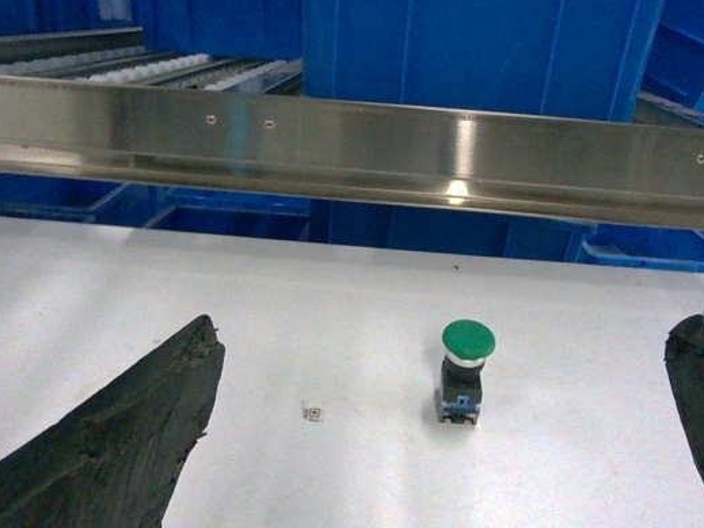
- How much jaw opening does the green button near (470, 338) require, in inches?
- 1.4 inches
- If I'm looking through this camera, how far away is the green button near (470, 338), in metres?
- 0.390 metres
